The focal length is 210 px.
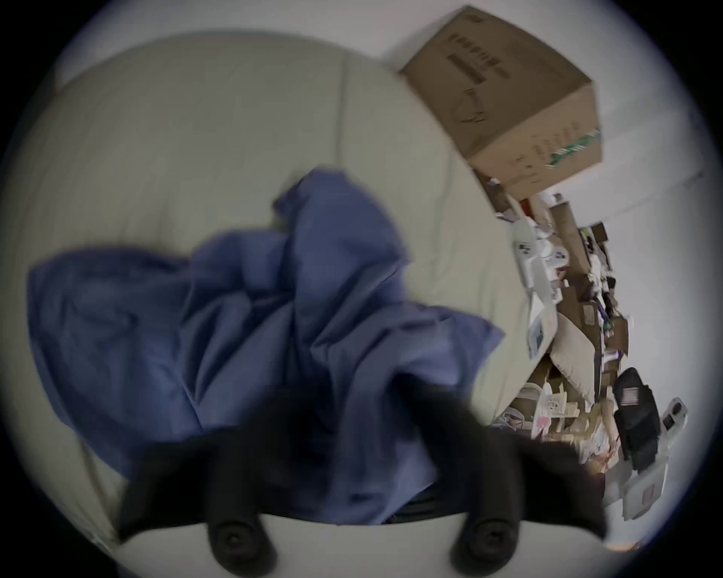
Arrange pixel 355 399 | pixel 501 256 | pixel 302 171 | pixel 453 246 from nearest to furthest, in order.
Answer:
1. pixel 355 399
2. pixel 302 171
3. pixel 453 246
4. pixel 501 256

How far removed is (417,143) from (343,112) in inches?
5.31

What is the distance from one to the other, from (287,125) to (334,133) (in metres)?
0.057

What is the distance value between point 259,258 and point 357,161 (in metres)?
0.154

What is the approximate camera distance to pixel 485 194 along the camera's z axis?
39.9 cm

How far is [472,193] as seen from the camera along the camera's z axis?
35.6 centimetres

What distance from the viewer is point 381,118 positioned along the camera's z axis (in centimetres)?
26.2

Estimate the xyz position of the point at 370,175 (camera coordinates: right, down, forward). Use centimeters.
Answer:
(0.9, -13.0, 21.9)

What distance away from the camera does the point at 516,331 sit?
349 mm

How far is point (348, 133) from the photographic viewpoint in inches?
8.56

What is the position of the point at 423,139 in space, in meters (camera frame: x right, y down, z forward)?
(0.109, -0.266, 0.309)

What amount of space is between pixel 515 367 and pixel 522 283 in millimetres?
200

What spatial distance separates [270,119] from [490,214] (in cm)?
43.1

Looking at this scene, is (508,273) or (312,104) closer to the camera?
(312,104)

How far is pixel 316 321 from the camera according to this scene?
0.468 ft

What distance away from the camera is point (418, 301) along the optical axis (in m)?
0.217

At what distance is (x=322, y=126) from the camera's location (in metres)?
0.199

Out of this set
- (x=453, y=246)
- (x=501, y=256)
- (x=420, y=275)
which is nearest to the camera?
(x=420, y=275)

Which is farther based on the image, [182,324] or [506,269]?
[506,269]

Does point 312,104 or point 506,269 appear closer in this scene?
point 312,104

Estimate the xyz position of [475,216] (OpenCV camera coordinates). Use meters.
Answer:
(0.202, -0.133, 0.335)

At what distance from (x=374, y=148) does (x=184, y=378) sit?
0.308 meters

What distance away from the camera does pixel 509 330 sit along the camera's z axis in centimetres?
33.0
